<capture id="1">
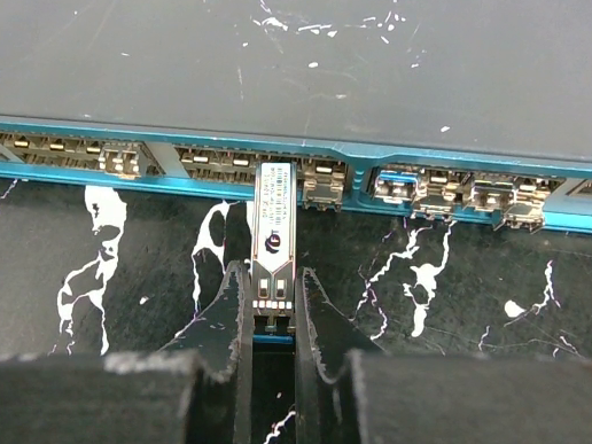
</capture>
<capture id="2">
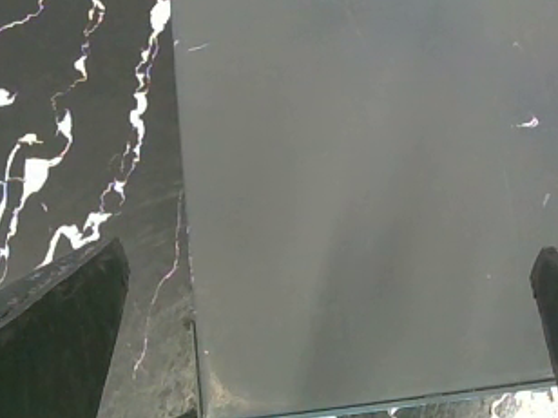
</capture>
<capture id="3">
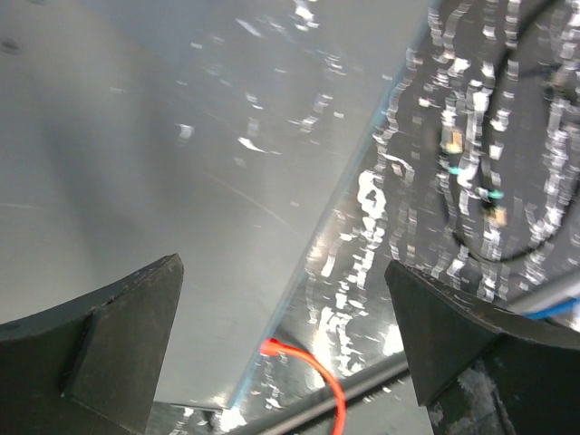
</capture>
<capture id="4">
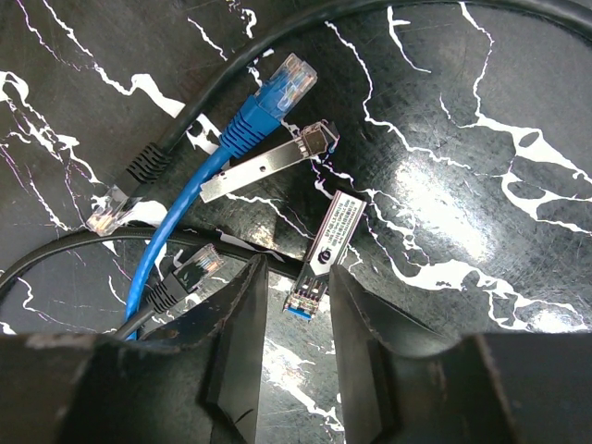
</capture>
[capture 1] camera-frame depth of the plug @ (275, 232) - 13.5 cm.
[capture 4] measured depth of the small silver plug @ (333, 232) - 14.9 cm.
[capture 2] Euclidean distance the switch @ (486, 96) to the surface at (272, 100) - 9.4 cm.
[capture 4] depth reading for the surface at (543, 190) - 14.0 cm.
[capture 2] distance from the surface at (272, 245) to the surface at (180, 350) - 7.9 cm.
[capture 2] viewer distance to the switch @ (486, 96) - 29.9 cm.
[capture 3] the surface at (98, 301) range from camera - 9.1 cm.
